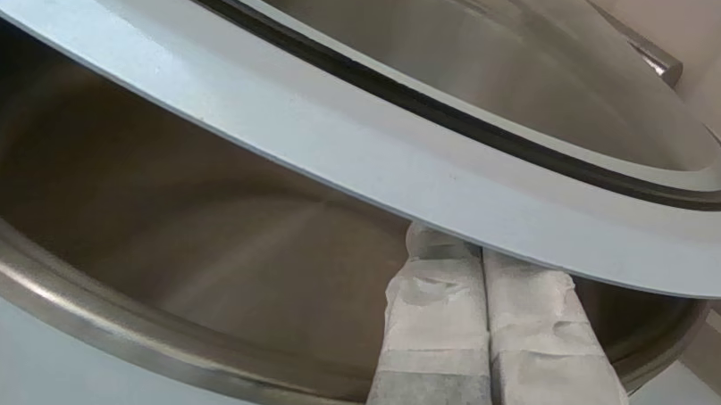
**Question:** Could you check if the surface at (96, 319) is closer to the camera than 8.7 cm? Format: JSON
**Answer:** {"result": false}

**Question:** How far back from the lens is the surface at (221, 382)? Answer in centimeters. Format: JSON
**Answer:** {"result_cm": 11.2}

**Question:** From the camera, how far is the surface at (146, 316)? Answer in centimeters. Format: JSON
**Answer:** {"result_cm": 11.7}

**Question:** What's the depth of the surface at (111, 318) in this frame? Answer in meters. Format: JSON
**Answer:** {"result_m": 0.115}

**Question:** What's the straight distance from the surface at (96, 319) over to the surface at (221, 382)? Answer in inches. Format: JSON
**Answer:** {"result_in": 1.0}

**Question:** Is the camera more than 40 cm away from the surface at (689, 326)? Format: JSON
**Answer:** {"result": false}

